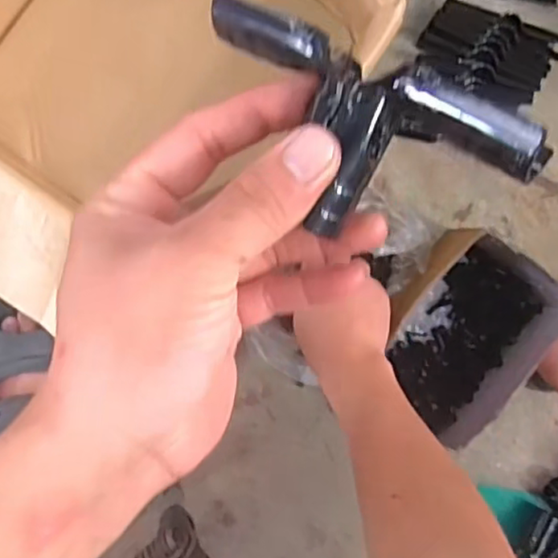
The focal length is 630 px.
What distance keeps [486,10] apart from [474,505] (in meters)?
0.500

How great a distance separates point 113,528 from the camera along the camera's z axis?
0.217 m

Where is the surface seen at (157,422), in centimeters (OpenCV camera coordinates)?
(-3.9, 4.6, 19.9)

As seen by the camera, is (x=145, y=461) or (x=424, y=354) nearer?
(x=145, y=461)

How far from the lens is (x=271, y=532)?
0.677 metres

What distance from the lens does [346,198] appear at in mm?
235

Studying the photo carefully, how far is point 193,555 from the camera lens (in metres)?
0.468

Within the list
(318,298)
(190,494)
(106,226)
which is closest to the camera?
(106,226)

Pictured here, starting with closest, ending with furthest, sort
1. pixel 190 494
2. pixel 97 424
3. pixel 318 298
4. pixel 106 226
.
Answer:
pixel 97 424 < pixel 106 226 < pixel 318 298 < pixel 190 494

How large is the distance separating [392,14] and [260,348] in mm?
324

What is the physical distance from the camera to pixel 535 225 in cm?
70.8

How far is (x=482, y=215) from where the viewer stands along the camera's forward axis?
70.0cm

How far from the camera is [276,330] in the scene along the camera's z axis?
0.633 meters

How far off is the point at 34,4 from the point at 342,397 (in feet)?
1.550

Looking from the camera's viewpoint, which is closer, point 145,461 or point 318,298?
point 145,461

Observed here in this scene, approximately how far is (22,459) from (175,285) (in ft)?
0.234

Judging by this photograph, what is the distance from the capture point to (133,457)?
7.91 inches

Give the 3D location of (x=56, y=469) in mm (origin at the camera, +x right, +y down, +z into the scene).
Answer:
(-69, 59, 190)

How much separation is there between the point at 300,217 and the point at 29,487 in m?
0.124

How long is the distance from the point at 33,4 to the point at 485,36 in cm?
44.4

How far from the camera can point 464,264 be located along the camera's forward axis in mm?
684

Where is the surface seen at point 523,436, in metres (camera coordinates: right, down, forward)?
(0.280, 0.181, 0.710)

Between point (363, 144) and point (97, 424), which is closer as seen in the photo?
point (97, 424)
